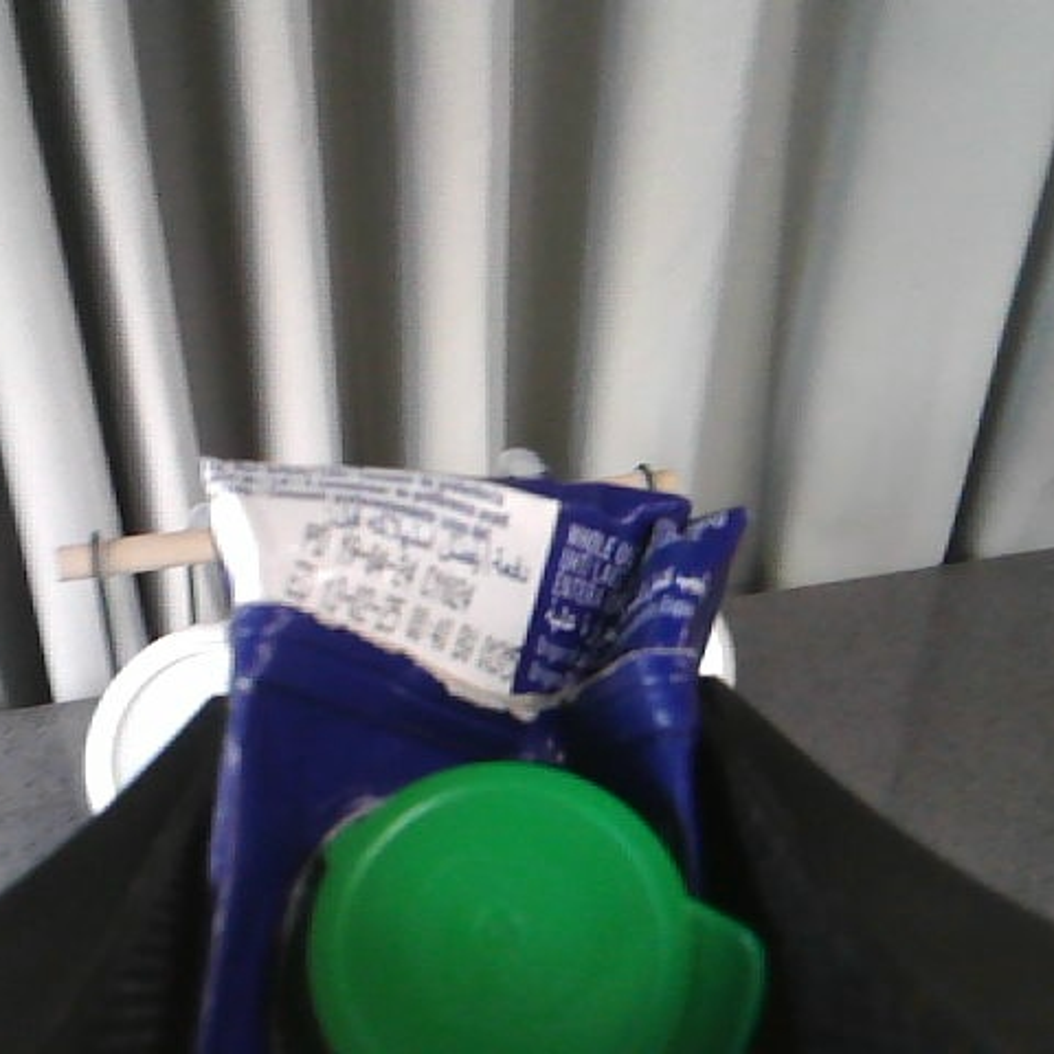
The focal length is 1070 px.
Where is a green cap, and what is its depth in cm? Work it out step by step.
Location: (503, 910)
Edge pixels: (315, 907), (705, 907)
Size in the image = 705 - 315 = 390 px
Actual size ≈ 3.0 cm
Distance = focal length * actual size / size in the image = 1070 * 3.0 / 390 = 8.2 cm
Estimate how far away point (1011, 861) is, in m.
0.497
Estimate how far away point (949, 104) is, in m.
0.539
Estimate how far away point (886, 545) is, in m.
0.692
